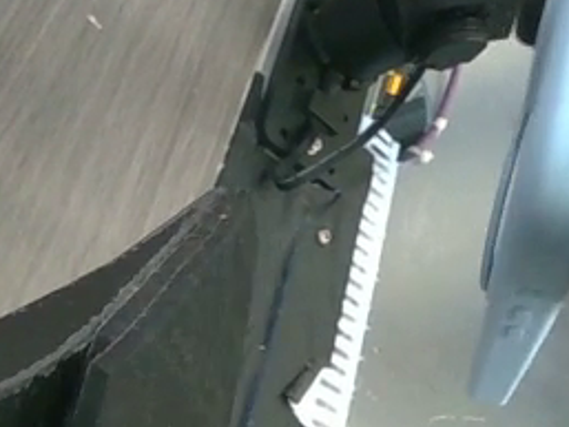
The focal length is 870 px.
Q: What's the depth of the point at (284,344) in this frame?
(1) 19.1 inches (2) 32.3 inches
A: 1
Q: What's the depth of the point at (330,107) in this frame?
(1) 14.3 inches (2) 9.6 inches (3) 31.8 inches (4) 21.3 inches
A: 4
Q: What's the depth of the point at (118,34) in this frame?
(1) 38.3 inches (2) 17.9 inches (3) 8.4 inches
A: 2
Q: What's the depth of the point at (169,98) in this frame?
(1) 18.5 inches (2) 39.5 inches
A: 1
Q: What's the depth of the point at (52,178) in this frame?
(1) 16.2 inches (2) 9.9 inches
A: 1
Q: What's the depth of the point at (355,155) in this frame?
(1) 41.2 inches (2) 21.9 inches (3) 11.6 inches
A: 2
